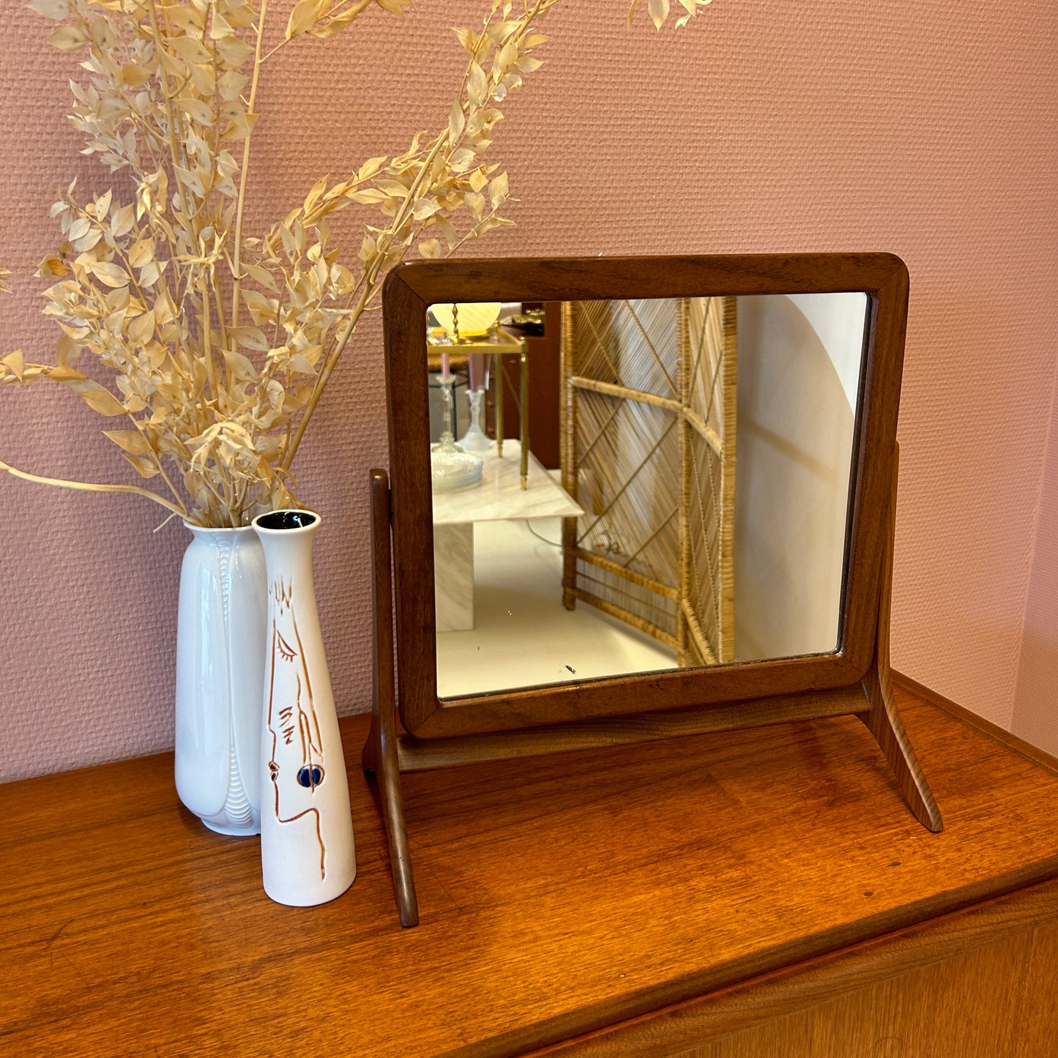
Measured point to point, the wooden mirror stand base at column 608, row 730 and the point at column 419, row 308 are 35.4 cm apart.
By my estimate, the mirror support leg at column 386, row 711 is 114.3 cm from the camera.
The mirror glass at column 639, row 484 has a depth from the camera of 117.7 cm.
From where the picture was taken, the point at column 902, row 810 is about 121.0 cm away.
The estimated distance from the wooden mirror frame at column 665, row 687 to the white bud vase at column 299, row 729 is 28.9 cm.
The camera sees the white bud vase at column 299, row 729 at a depth of 106.5 cm.
Seen from the camera, the wooden mirror stand base at column 608, row 730 lies at a depth of 119.3 cm.
